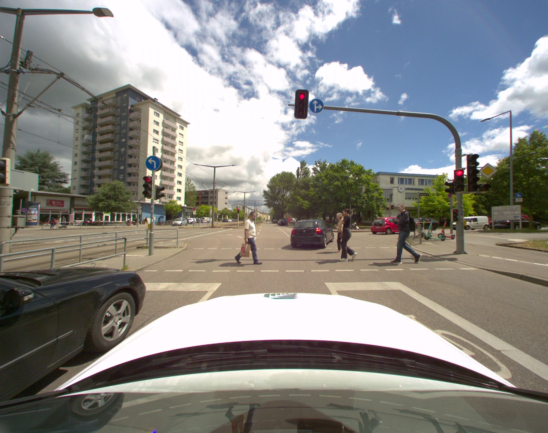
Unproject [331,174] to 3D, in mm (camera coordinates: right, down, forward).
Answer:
(9435, -7041, 35940)

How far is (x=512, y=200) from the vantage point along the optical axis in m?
17.1

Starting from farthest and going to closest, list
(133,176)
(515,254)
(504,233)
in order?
(133,176) > (504,233) > (515,254)

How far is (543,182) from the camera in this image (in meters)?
16.2

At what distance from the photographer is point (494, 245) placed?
1055 centimetres

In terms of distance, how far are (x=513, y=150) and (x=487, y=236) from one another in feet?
34.7

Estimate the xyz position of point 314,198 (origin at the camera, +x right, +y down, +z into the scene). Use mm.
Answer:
(7588, -3331, 42354)

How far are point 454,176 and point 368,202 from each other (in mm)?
27380

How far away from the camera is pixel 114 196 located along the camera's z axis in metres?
40.9

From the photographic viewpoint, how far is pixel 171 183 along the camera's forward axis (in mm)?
67468

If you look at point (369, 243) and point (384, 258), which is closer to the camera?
point (384, 258)

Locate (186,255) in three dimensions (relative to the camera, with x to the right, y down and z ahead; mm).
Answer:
(-3670, 1596, 8228)

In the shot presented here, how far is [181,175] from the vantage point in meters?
71.9

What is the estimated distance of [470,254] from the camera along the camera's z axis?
7.41 meters

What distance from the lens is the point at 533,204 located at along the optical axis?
17280 mm

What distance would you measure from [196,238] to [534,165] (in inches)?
1127

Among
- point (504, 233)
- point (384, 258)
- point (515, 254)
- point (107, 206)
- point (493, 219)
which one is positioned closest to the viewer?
point (384, 258)

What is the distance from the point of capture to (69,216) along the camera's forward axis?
47.0 metres

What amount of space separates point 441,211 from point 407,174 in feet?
31.8

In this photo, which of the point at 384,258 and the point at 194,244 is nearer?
the point at 384,258

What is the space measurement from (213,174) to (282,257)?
27.3m

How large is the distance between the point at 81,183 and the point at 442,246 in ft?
305

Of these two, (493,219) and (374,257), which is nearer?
(374,257)
